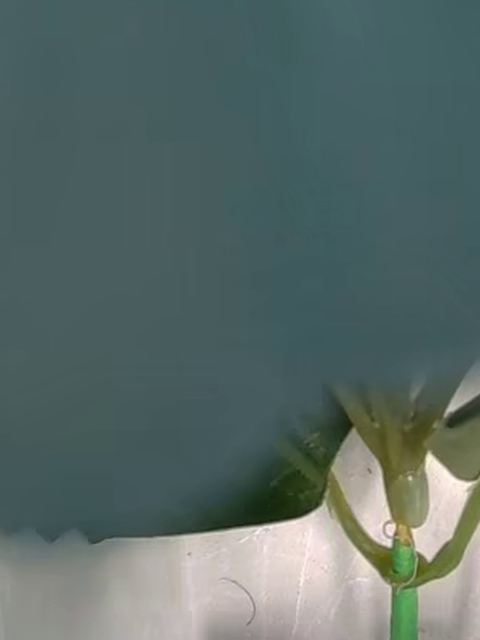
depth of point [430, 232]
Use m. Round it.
0.09
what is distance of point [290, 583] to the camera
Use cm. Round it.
10
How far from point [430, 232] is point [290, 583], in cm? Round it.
6
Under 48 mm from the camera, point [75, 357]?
no
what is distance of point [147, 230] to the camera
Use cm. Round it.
9
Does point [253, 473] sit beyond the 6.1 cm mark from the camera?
yes
